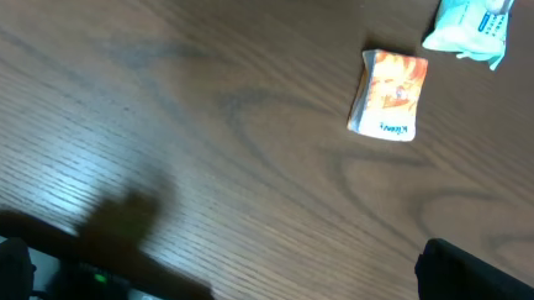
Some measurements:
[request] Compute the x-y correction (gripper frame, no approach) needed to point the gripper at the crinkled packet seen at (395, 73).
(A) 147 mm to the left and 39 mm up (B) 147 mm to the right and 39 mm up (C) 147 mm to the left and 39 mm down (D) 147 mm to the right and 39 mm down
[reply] D
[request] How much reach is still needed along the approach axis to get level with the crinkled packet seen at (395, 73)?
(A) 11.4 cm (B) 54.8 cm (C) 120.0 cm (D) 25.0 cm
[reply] D
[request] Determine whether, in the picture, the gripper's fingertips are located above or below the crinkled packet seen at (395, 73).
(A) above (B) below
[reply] B
